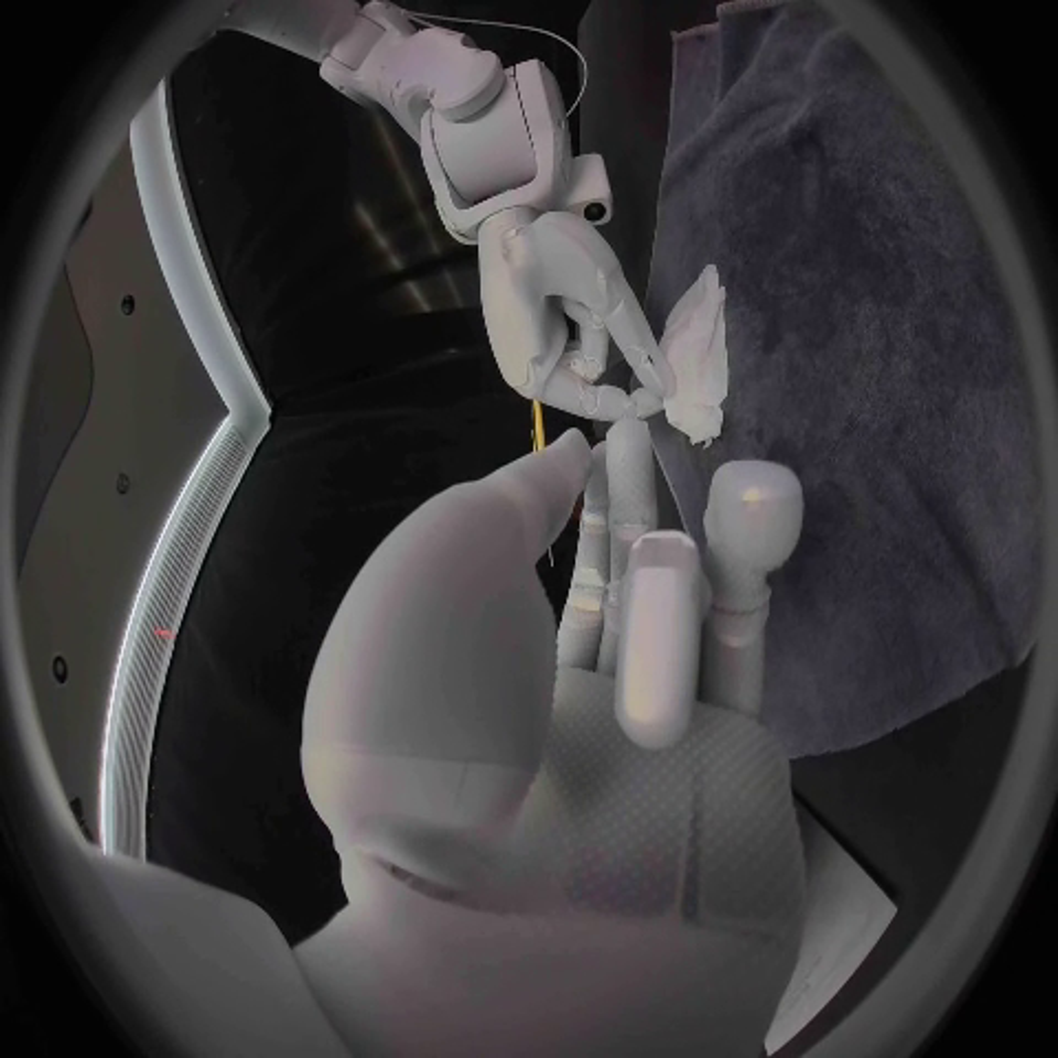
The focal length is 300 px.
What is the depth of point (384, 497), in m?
0.913
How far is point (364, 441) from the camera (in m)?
1.014
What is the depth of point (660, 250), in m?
0.204
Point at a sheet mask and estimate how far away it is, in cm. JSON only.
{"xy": [695, 336], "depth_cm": 16.6}
